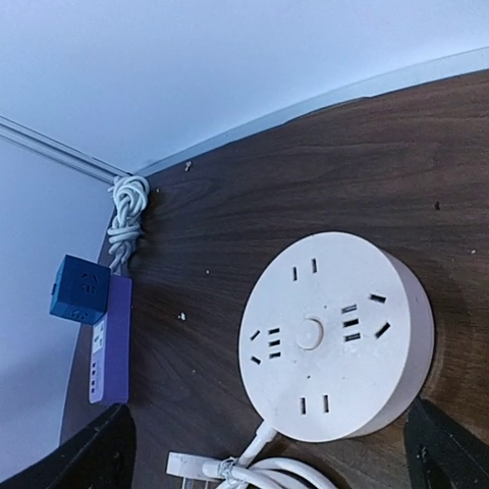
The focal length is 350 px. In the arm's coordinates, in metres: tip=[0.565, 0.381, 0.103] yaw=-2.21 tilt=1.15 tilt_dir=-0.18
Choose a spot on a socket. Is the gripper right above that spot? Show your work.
Socket: pixel (336, 336)
Spot straight below the gripper: (358, 423)
Error right in the image ≈ -0.006 m
Error up in the image ≈ 0.039 m
Image right, in the arm's axes = (cos(yaw), sin(yaw)) = (cos(-2.21), sin(-2.21)) = (-0.597, -0.803)
Image up, in the arm's axes = (-sin(yaw), cos(yaw)) = (0.803, -0.597)
Move = error right × image right + error up × image up = -0.006 × (-0.597, -0.803) + 0.039 × (0.803, -0.597) = (0.035, -0.018) m
Target = tip + move = (0.565, 0.381) + (0.035, -0.018) = (0.600, 0.363) m
Length of the move = √(0.035² + (-0.018)²) = 0.039 m
Lined up (within 0.02 m)? 0.039 ≥ 0.02, so no
